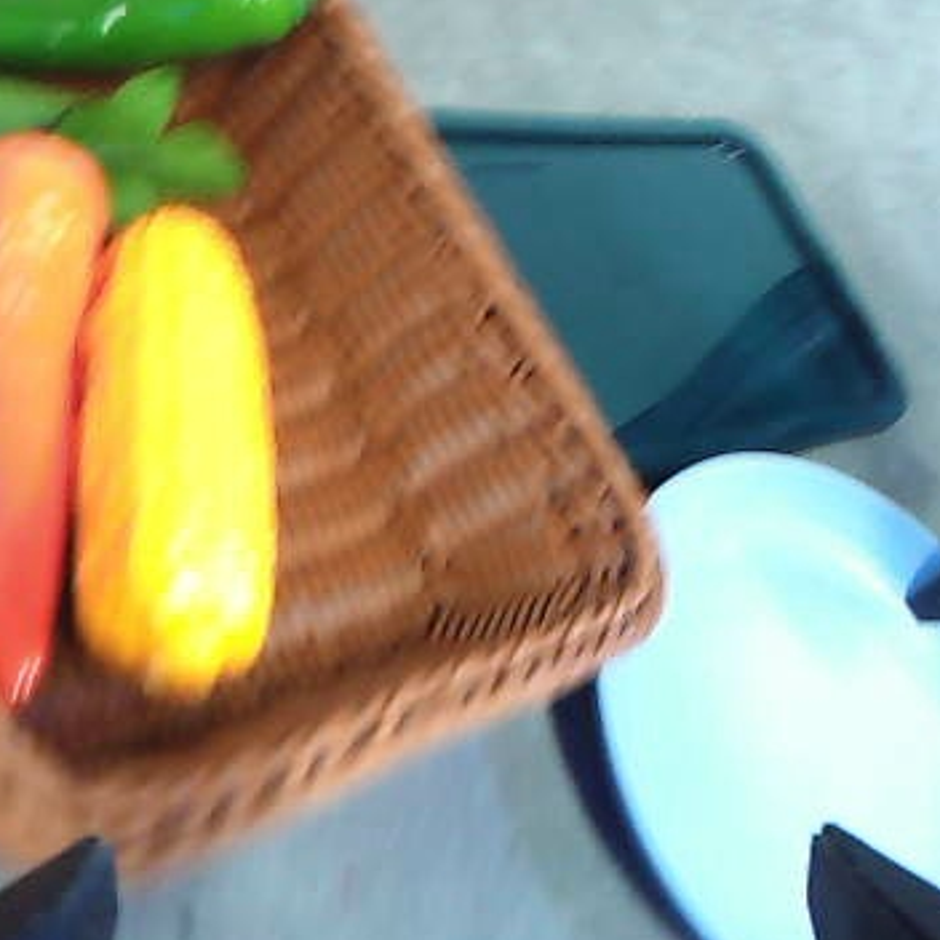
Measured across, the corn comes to 46 mm.
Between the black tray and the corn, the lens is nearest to the corn.
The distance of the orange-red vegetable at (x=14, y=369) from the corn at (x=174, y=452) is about 47 mm.
